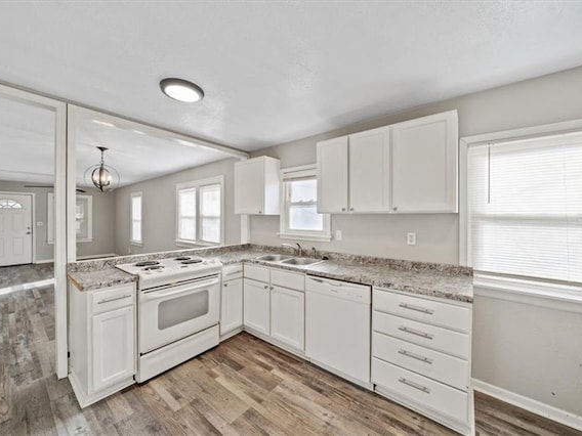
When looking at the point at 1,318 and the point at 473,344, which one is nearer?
the point at 473,344

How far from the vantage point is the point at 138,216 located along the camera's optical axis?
23.1ft

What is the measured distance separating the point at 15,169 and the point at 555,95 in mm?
8322

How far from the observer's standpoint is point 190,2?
119 cm

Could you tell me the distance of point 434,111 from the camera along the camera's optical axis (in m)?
2.20

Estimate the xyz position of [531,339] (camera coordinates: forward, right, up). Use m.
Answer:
(1.76, 1.77, -0.89)

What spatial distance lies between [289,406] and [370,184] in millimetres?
1939

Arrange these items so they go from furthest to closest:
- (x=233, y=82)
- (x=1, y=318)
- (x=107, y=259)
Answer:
(x=1, y=318)
(x=107, y=259)
(x=233, y=82)

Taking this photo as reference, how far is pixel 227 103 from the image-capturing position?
227 cm

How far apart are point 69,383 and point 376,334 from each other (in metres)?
2.58

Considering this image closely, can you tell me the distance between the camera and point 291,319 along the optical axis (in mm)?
2473

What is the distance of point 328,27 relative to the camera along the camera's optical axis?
1335 mm

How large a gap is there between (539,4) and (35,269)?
9430 millimetres

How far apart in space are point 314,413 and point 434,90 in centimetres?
267

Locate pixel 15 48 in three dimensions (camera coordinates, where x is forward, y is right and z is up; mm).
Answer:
(1539, -1685, 1041)

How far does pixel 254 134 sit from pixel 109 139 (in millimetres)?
2040

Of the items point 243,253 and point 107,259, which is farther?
point 243,253

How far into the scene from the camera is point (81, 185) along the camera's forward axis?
774cm

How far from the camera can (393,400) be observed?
184cm

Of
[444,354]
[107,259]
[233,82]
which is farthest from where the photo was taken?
[107,259]

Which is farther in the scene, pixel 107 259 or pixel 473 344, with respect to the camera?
pixel 107 259

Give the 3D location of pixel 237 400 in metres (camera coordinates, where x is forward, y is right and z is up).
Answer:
(1.88, -0.41, -1.40)

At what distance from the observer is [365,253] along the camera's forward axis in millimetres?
2646
